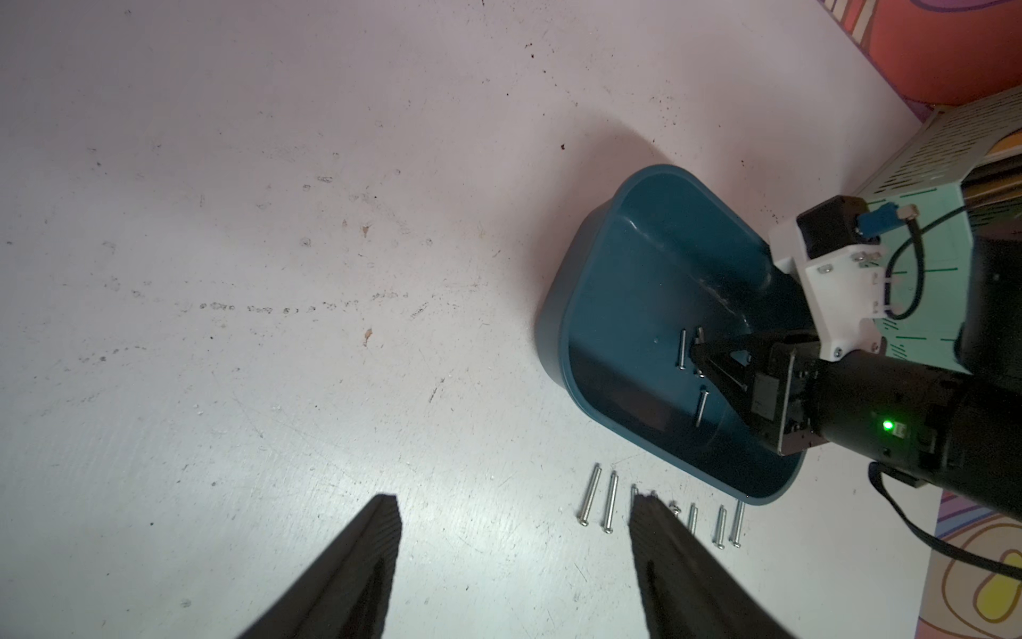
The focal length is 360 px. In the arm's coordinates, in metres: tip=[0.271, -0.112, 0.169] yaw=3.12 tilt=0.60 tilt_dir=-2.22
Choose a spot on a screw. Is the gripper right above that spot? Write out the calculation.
Screw: at (591, 493)
Where the gripper would land: (423, 397)
Offset right in the image ≈ 0.131 m
Offset up in the image ≈ -0.083 m
Image right, in the arm's axes = (cos(yaw), sin(yaw)) = (cos(3.12), sin(3.12)) = (-1.000, 0.022)
Image up, in the arm's axes = (-sin(yaw), cos(yaw)) = (-0.022, -1.000)
Move = offset right × image right + offset up × image up = 0.131 × (-1.000, 0.022) + (-0.083) × (-0.022, -1.000) = (-0.129, 0.086) m
New position = tip + move = (0.271, -0.112) + (-0.129, 0.086) = (0.142, -0.026) m
Length of the move = √((-0.129)² + 0.086²) = 0.155 m
Lined up (within 0.02 m)? 0.155 ≥ 0.02, so no
